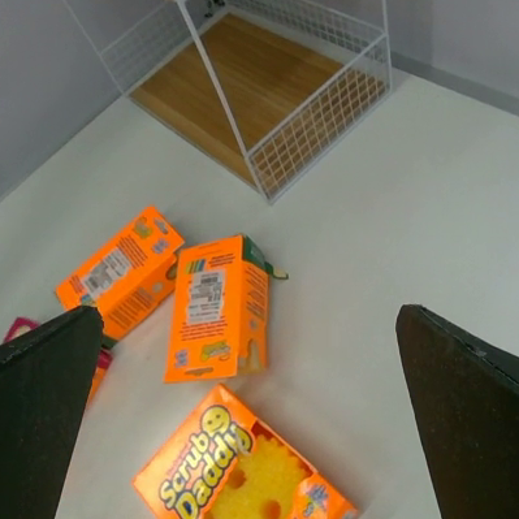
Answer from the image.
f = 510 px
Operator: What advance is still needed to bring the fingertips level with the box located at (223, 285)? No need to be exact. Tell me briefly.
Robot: Around 18 cm to go.
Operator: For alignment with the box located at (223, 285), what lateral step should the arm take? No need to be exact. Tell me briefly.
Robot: 3 cm left or so.
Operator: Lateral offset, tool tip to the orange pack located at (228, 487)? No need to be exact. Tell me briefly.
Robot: Just about 2 cm left.
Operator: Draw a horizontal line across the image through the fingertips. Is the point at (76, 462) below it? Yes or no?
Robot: Yes.
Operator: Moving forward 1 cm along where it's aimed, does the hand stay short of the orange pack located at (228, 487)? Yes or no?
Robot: yes
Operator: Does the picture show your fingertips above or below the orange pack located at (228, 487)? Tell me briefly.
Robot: In the picture, the fingertips are above the orange pack located at (228, 487).
